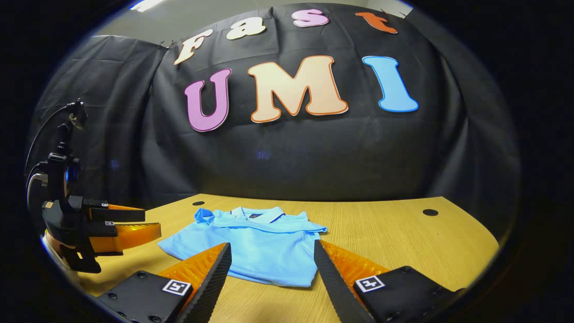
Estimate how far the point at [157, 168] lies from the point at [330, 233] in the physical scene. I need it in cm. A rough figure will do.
95
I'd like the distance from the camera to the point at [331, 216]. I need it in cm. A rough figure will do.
45
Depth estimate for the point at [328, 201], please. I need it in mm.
603
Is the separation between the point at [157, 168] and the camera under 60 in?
Yes
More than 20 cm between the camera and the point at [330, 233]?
Yes
